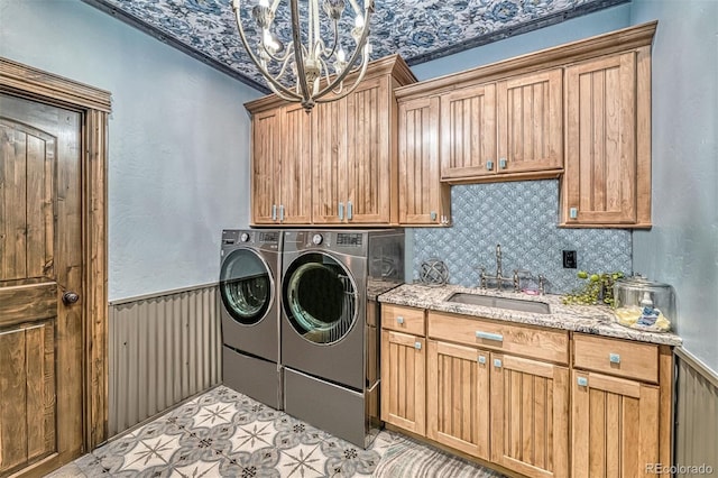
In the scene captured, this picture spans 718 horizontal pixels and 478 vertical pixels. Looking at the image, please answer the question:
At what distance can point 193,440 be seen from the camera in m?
2.02

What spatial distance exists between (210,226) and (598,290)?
114 inches

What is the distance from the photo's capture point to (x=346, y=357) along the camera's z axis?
200 cm

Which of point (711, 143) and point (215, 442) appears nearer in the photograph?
point (711, 143)

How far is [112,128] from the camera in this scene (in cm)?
200

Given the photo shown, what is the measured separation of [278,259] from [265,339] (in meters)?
0.65

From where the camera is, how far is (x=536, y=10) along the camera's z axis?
203 centimetres

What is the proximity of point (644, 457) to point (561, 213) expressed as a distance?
4.13 feet

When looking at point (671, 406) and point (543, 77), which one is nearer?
point (671, 406)

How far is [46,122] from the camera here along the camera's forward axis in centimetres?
175

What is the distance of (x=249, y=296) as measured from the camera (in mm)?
2551

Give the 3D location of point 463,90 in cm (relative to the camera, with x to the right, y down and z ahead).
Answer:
(72, -102, 208)

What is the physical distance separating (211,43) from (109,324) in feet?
7.08

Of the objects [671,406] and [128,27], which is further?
[128,27]

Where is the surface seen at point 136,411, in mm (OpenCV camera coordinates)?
(-1560, 1206, 2135)

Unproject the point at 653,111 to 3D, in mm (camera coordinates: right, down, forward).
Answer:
(1536, -664, 1590)

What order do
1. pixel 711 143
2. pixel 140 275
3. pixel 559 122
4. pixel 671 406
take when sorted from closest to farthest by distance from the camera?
pixel 711 143, pixel 671 406, pixel 559 122, pixel 140 275

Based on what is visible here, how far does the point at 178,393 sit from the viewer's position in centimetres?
239

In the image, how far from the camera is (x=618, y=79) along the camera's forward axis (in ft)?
5.49

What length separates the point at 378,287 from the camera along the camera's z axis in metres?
2.08

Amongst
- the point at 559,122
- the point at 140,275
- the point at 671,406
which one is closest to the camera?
the point at 671,406

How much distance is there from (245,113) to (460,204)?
7.09 ft

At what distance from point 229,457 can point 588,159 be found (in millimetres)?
2784
